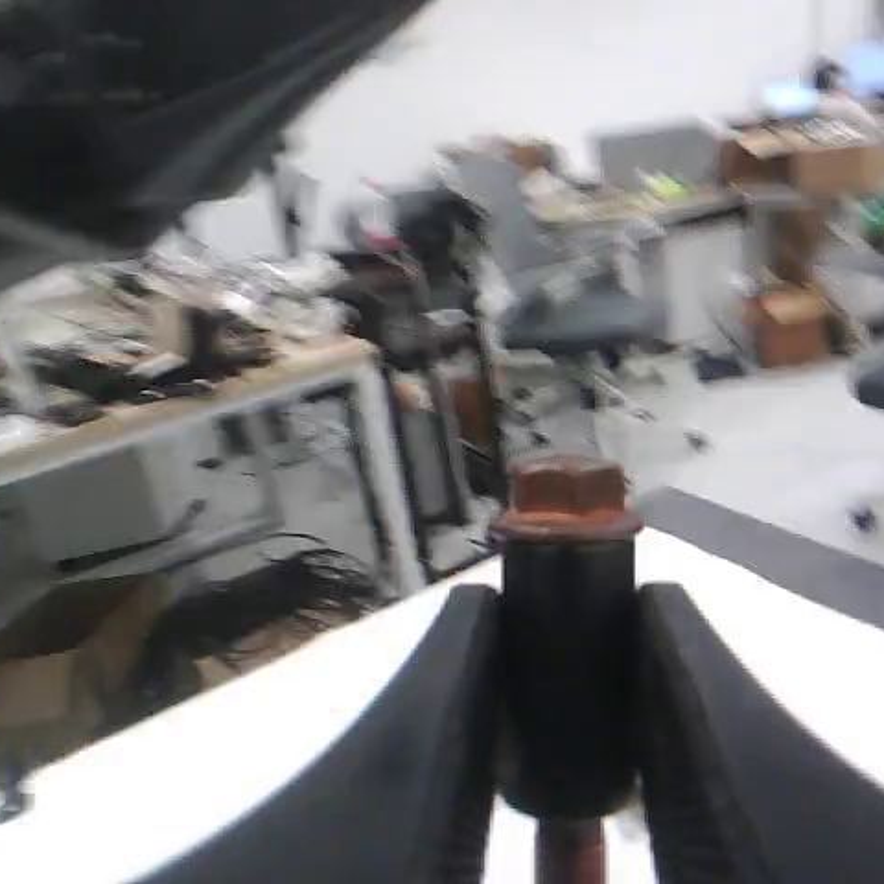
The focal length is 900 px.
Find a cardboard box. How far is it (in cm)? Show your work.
Position in the image: (783, 317)
Opposite edges: (780, 287), (799, 364)
Size in the image = √((799 − 780)² + (364 − 287)²) = 79 px
Real size ≈ 30.7 cm
Distance = focal length × real size ÷ size in the image = 900 × 30.7 ÷ 79 = 349.7 cm
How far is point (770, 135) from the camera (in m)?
3.616
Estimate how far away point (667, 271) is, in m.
3.676
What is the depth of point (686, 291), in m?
3.723
